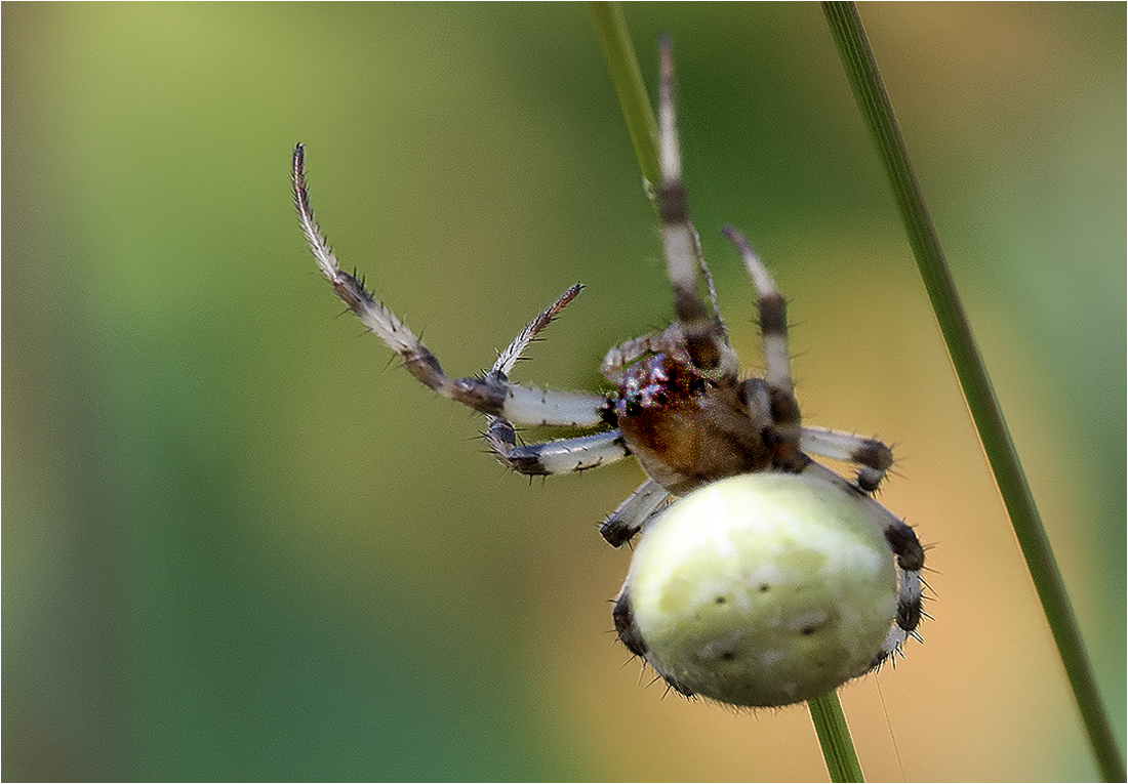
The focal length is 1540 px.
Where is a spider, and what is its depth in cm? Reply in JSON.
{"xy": [676, 435], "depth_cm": 5.7}
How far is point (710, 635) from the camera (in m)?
0.047
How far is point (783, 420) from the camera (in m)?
0.055
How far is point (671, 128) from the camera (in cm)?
5.0
